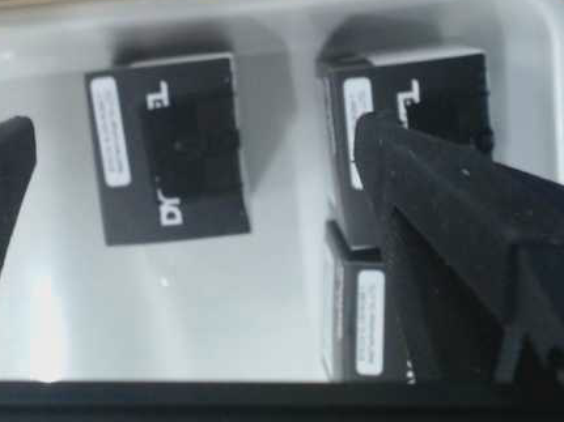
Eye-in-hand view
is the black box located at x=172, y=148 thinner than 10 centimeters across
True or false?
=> True
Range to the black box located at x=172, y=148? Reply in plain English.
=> From the viewpoint of this photo, the black box located at x=172, y=148 is 0.26 meters away.
